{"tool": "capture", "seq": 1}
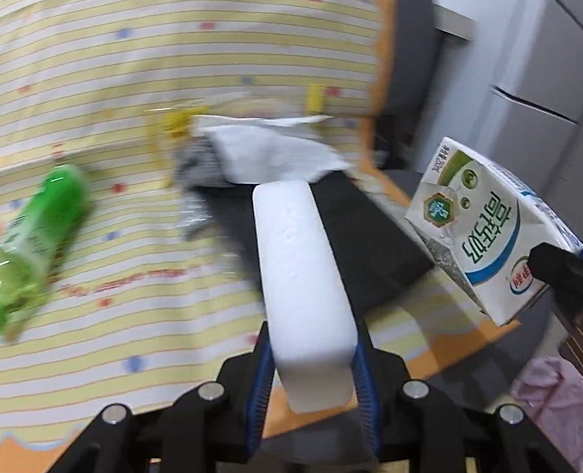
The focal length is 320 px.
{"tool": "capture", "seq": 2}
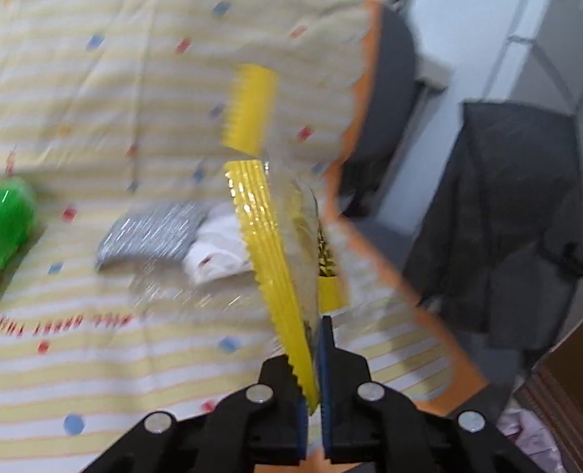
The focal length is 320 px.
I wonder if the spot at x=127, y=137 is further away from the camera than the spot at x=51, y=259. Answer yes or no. Yes
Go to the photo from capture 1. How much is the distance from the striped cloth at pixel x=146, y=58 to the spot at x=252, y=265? About 265 mm
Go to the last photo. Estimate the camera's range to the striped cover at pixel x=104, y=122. About 283 mm
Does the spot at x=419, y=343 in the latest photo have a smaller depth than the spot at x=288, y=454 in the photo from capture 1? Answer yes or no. No
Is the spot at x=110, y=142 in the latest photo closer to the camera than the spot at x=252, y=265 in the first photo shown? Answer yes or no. No
